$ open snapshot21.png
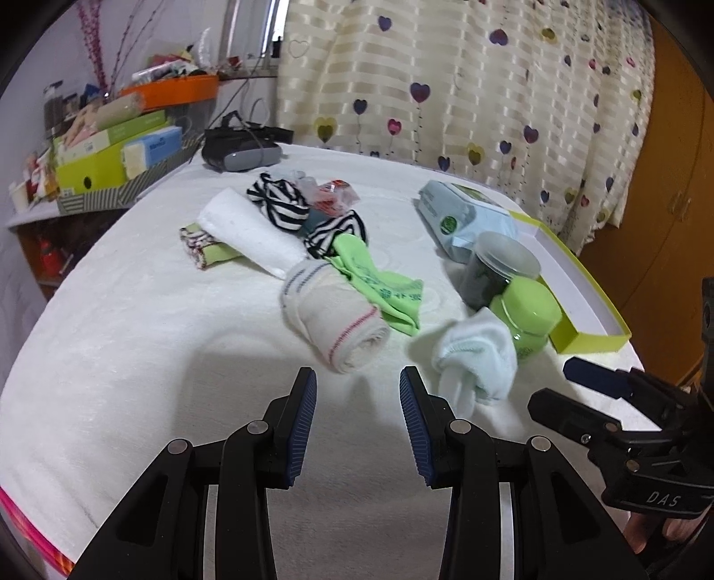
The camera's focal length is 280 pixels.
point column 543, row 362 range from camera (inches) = 8.3
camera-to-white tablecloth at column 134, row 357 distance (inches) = 5.8
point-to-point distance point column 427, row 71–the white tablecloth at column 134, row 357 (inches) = 34.3
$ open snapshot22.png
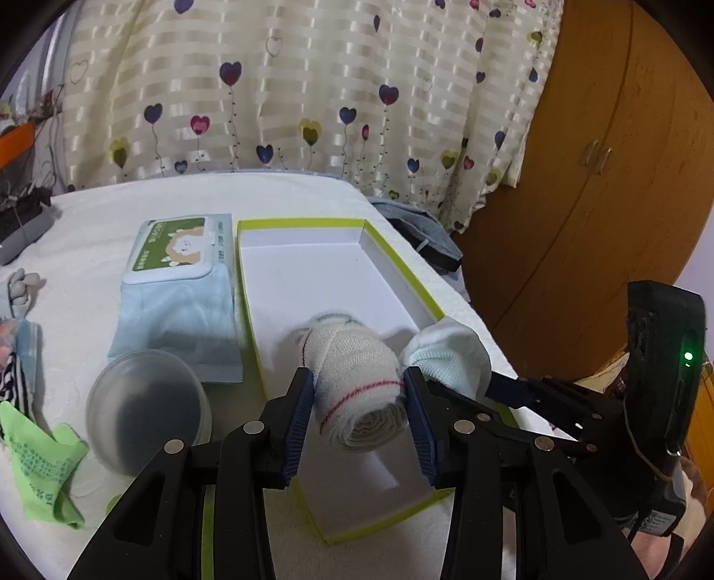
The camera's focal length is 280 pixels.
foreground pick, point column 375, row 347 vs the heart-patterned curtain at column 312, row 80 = point column 375, row 347
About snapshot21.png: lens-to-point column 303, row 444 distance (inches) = 3.3
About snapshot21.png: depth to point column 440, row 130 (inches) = 25.3
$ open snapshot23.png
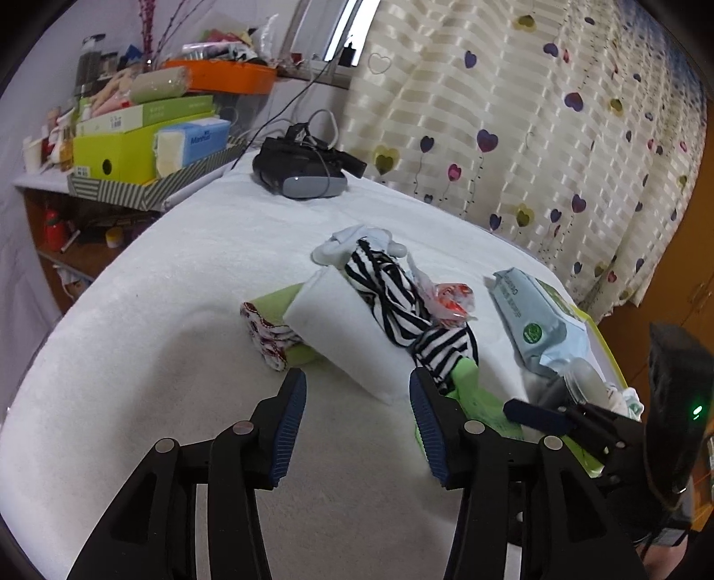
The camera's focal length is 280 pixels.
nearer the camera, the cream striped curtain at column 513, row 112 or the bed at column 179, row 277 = bed
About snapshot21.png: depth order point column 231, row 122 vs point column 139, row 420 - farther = point column 231, row 122
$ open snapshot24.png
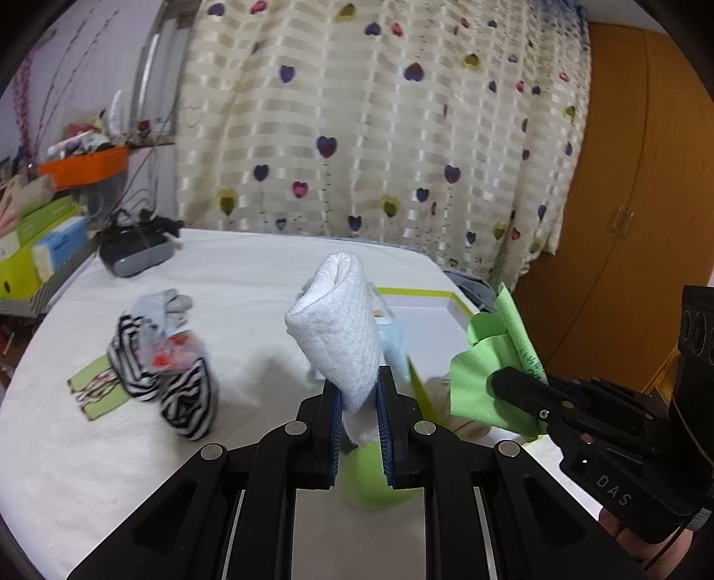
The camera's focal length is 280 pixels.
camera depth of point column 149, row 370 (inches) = 7.0
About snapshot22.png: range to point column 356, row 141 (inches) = 25.6
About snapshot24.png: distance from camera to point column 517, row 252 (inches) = 36.7
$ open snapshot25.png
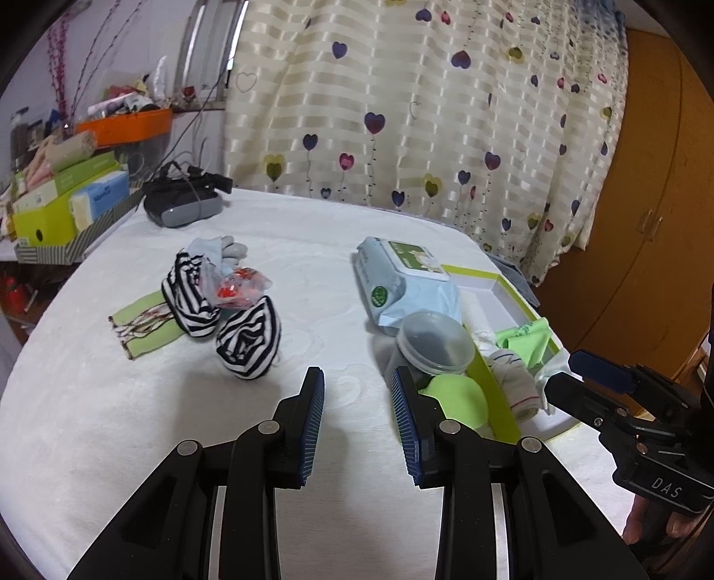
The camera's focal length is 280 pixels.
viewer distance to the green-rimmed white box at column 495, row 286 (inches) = 16.9
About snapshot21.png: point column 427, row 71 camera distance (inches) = 21.6
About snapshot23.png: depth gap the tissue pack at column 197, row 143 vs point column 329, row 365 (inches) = 4.7
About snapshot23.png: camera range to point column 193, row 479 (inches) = 2.4
